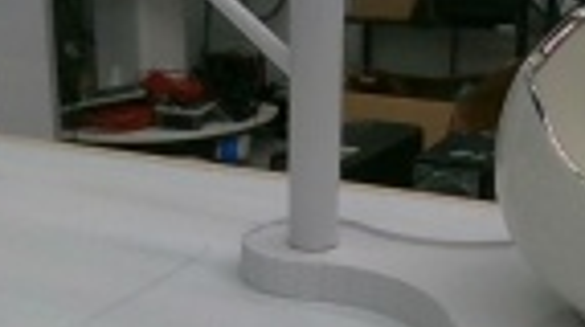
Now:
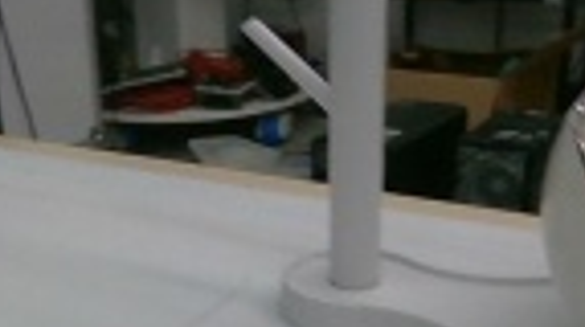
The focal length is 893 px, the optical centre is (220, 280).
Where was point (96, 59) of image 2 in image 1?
[56, 77]
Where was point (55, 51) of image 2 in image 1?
[15, 68]
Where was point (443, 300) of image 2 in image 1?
[400, 259]
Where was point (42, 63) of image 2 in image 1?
[2, 79]
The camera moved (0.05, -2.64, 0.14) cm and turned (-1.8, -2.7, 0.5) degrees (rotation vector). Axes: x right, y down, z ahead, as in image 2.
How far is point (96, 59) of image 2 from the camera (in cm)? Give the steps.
Match in image 1: (56, 77)
Lens distortion: small
Without the rotation = (56, 77) rotated by (1.8, 2.7, -0.5) degrees = (96, 50)
Shift in y = 50 − 59 = -9 px, too small to triangulate
Depth by eye ≈ 289.9 cm
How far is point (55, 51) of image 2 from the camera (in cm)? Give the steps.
Match in image 1: (15, 68)
Lens distortion: small
Without the rotation = (15, 68) rotated by (1.8, 2.7, -0.5) degrees = (55, 42)
Shift in y = 42 − 51 = -9 px, too small to triangulate
Depth by eye ≈ 267.2 cm
